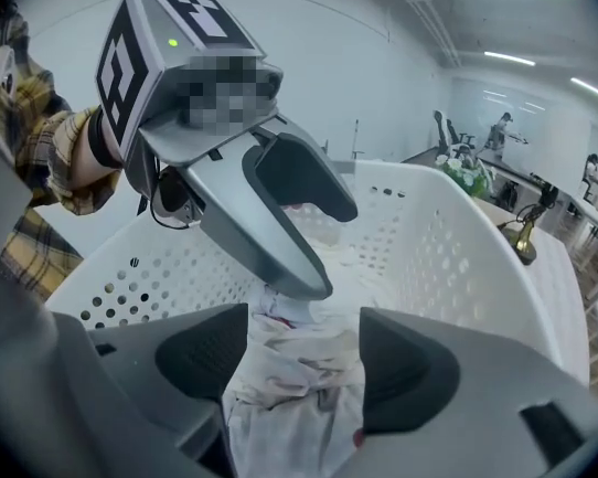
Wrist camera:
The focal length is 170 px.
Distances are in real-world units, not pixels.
Pixel 178,166 and pixel 361,115 are 2.113 meters apart.
The real-world distance between pixel 352,133 and pixel 423,192 is approximately 1.885 meters.
In camera coordinates, pixel 387,117 has a depth of 1.756 meters.
The camera's distance to pixel 361,115 is greater than its distance to pixel 448,233 by 1.393 meters.
Measured from the camera, pixel 352,133 is 1.573 meters away.
In camera coordinates, pixel 423,192 has a depth of 0.137 meters.
